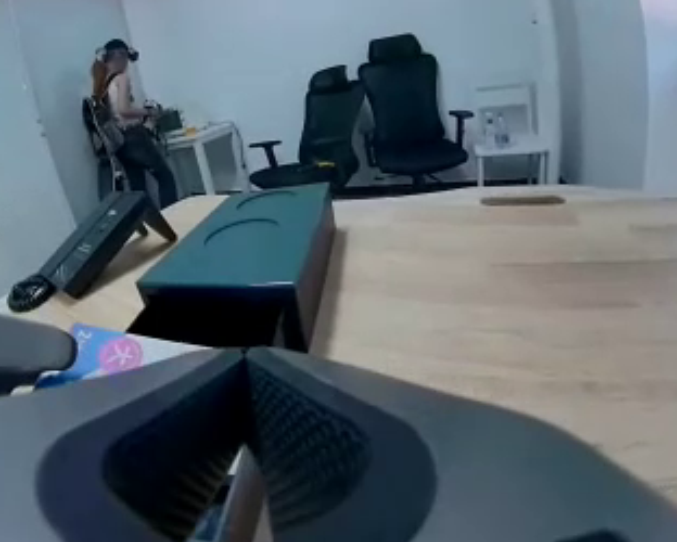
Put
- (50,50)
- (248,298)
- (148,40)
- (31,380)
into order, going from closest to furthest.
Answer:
(31,380) < (248,298) < (50,50) < (148,40)

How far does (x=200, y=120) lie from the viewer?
2557 millimetres

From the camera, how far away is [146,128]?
1.943m

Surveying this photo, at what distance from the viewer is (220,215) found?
0.385 metres

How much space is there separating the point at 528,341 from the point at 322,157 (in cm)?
198.2

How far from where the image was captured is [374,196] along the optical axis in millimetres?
2489

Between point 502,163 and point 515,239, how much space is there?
7.041 ft

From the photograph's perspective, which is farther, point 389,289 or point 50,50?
point 50,50

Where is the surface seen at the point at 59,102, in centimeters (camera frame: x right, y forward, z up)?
(-207.9, 165.9, 120.5)

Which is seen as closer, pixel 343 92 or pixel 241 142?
pixel 343 92

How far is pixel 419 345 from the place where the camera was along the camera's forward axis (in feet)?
0.895

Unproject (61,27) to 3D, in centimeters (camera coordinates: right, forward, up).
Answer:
(-207.9, 146.0, 183.2)

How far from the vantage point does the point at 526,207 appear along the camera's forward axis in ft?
1.458

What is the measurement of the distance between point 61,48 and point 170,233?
2.623m

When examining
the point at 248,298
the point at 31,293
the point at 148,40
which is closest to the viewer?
the point at 248,298

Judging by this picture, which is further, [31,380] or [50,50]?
[50,50]

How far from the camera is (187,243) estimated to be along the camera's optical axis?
1.056 ft

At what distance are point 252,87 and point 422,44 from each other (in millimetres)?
1335

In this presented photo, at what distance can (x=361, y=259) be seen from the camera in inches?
15.57

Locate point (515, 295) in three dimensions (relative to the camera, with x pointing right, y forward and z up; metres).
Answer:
(0.160, 0.302, -0.027)

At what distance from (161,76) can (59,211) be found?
1.610m

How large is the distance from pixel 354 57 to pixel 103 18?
2241 mm

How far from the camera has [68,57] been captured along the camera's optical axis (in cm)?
160.2
